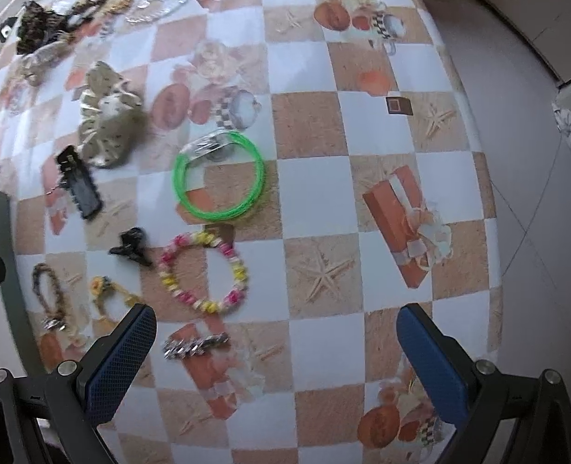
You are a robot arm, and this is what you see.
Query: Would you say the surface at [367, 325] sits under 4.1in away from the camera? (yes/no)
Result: no
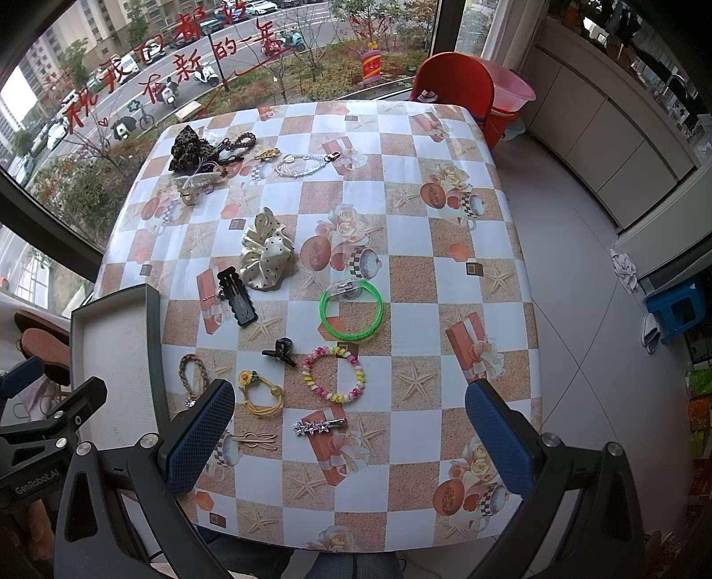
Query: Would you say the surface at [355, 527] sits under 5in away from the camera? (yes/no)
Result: no
